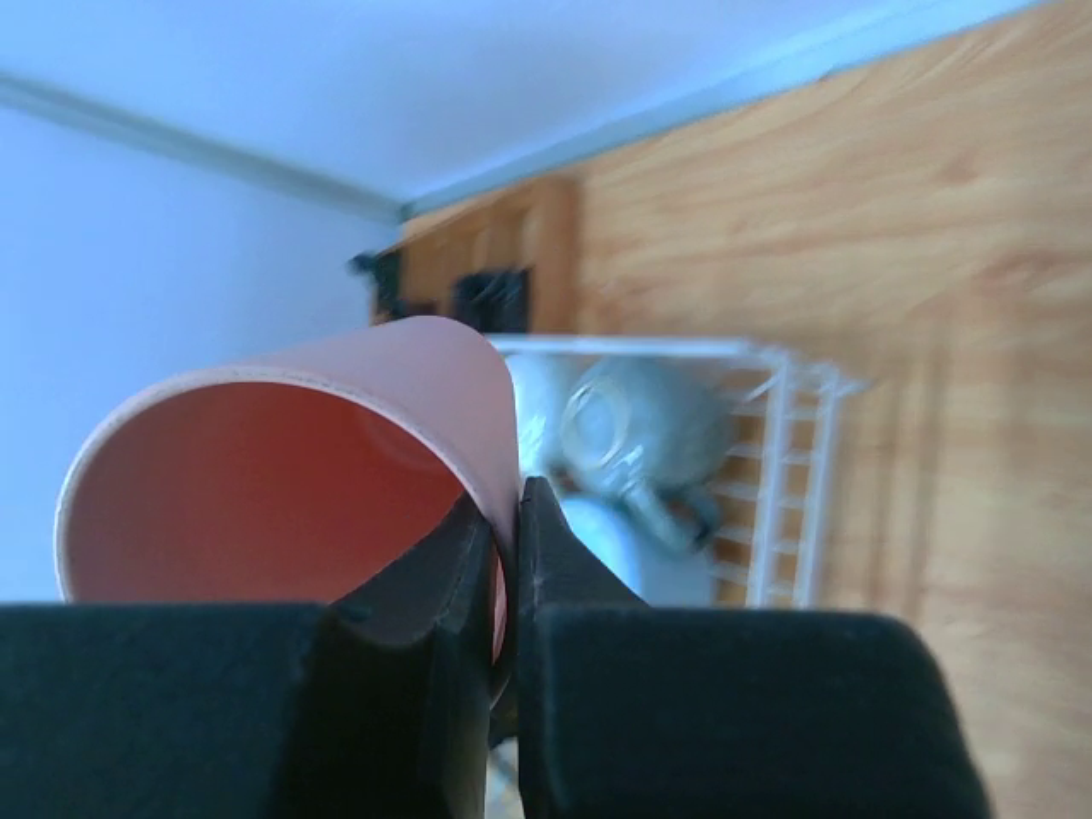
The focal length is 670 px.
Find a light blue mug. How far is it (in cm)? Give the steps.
Position in the image: (645, 434)
Edges: (576, 389), (706, 480)
Apparent size = √((706 − 576)² + (480 − 389)²) = 159 px
True size ≈ 9.8 cm
Distance from the camera = focal length × true size ÷ apparent size = 670 × 9.8 ÷ 159 = 41.3 cm
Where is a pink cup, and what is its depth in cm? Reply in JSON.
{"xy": [275, 476], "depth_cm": 16.7}
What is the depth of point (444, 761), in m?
0.06
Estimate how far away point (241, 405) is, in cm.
15.1
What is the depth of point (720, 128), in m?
0.52
